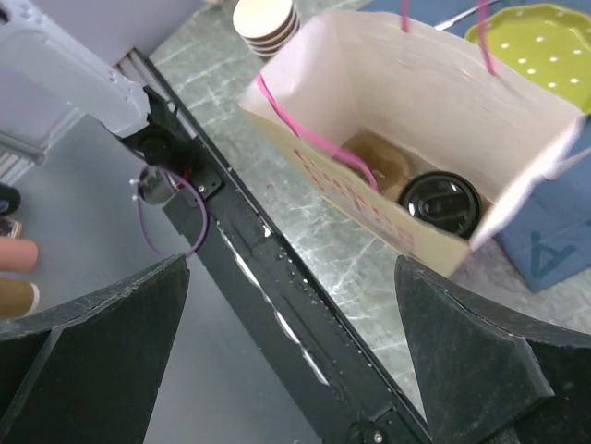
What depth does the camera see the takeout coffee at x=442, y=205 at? Seen from the camera, the takeout coffee at x=442, y=205 lies at a depth of 37.9 centimeters.
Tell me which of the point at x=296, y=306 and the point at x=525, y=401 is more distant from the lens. Of the point at x=296, y=306 and the point at x=525, y=401, the one sitting further away is the point at x=296, y=306.
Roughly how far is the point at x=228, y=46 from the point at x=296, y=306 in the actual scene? The straight-line distance between the point at x=228, y=46 and the point at x=296, y=306 is 49.5 centimeters.
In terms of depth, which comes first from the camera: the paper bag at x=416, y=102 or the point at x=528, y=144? Comparing how far the paper bag at x=416, y=102 and the point at x=528, y=144 are from the camera, the nearer is the point at x=528, y=144.
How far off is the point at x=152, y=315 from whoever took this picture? Seen from the camera, the point at x=152, y=315 lies at a depth of 11.6 centimeters.
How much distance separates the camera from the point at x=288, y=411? From the viewpoint of this photo, the point at x=288, y=411 is 49.2 centimeters away.
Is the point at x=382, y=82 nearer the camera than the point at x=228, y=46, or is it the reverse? Of the point at x=382, y=82 and the point at x=228, y=46, the camera is closer to the point at x=382, y=82.
